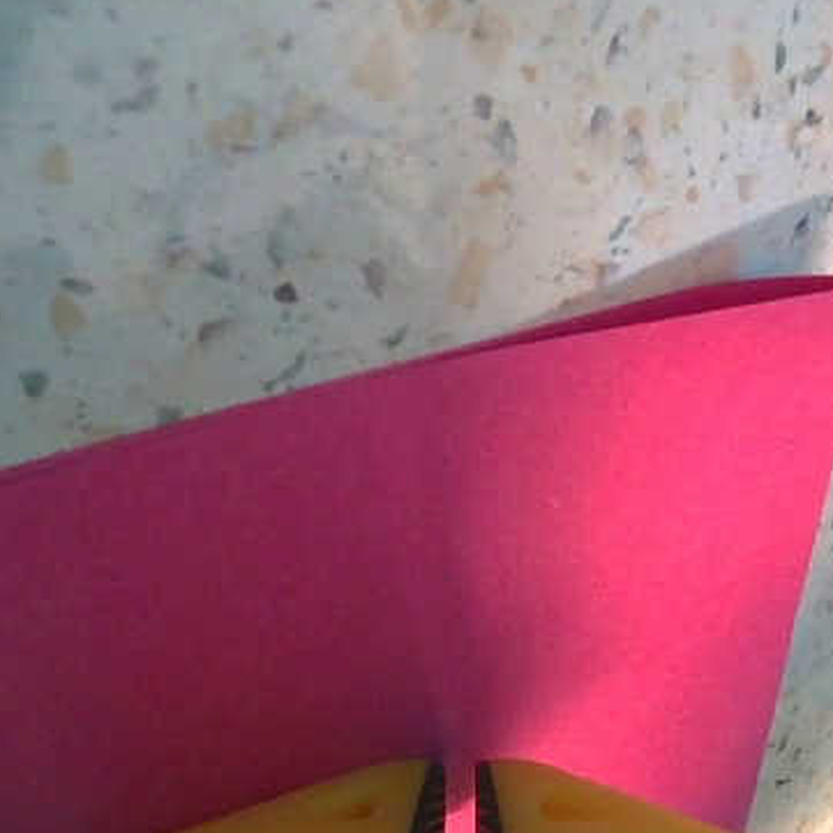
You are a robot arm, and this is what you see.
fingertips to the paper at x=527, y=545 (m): 0.029
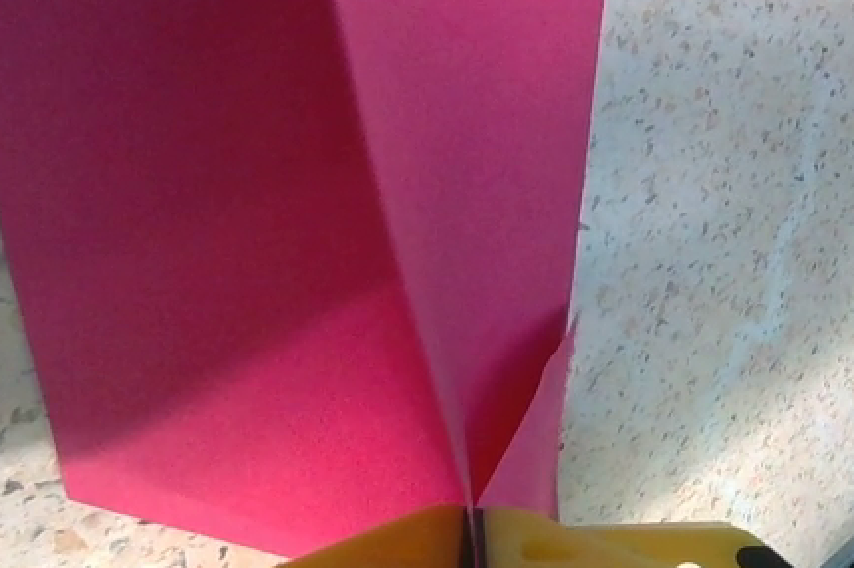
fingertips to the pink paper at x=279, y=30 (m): 0.065
